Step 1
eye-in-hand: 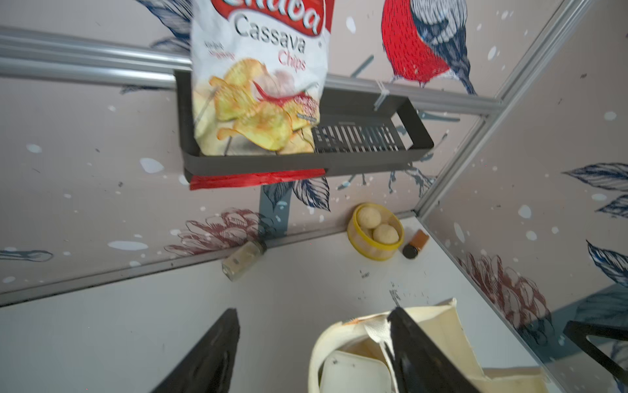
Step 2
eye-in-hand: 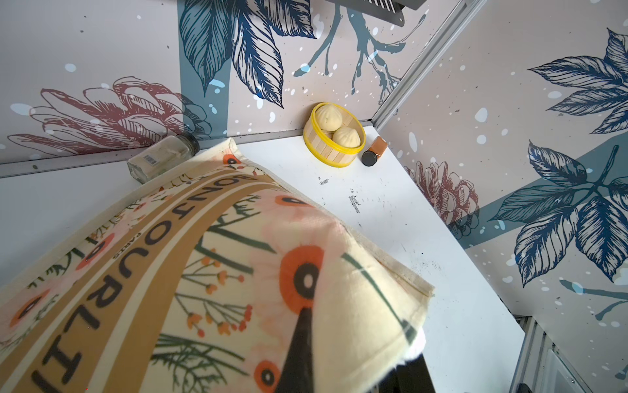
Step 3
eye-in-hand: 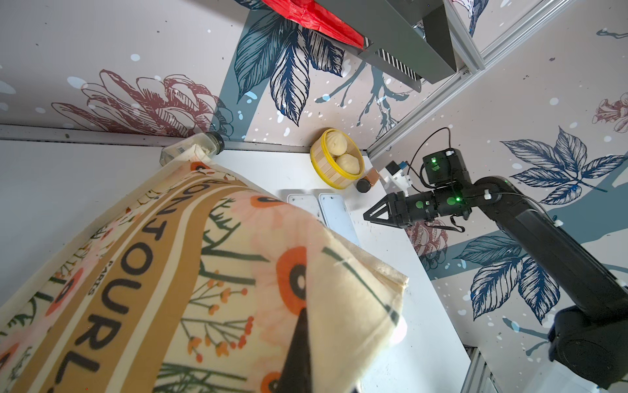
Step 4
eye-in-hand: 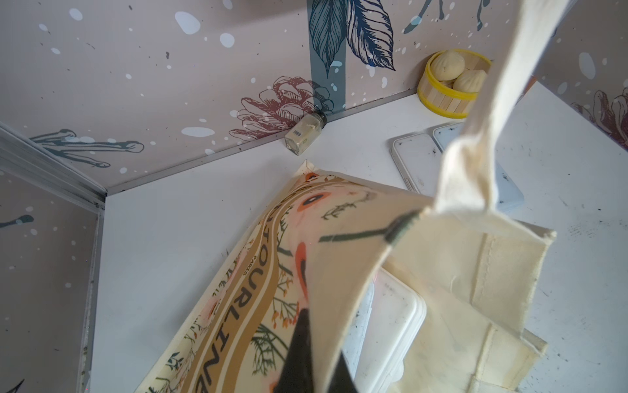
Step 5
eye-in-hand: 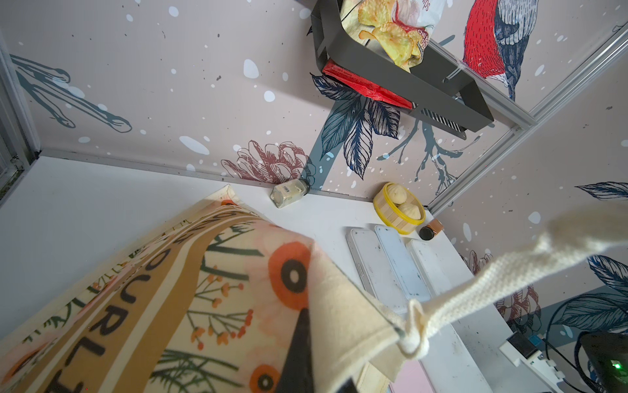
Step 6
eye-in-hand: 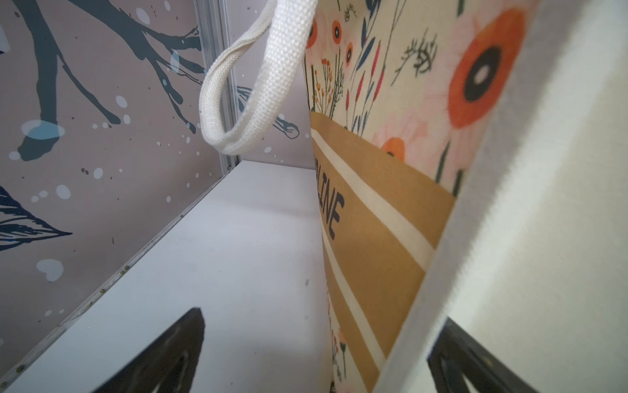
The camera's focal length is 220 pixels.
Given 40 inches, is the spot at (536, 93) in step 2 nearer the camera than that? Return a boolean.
true
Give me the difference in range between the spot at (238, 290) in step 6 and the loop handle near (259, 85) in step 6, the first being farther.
5.7 inches
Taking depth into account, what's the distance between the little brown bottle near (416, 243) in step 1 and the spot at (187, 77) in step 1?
27.6 inches
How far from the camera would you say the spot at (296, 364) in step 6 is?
7.3 inches
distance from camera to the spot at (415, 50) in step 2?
25.3 inches
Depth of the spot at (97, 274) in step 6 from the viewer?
11.1 inches
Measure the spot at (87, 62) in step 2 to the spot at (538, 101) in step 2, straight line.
33.8 inches
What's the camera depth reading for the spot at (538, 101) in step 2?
20.3 inches
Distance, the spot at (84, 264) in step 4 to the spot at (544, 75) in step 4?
49.3 inches
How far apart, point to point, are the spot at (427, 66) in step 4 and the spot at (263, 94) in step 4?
16.0 inches
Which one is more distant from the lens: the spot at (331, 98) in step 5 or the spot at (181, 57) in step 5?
the spot at (331, 98) in step 5
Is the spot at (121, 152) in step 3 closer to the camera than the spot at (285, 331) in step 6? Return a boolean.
false
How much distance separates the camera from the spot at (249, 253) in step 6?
11.2 inches
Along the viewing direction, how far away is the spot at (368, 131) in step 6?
3.8 inches
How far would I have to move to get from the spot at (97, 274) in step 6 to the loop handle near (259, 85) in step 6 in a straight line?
13.6 inches
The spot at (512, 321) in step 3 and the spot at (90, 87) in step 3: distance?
43.3 inches
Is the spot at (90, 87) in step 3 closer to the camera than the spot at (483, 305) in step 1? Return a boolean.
true
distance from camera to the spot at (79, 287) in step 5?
11.6 inches
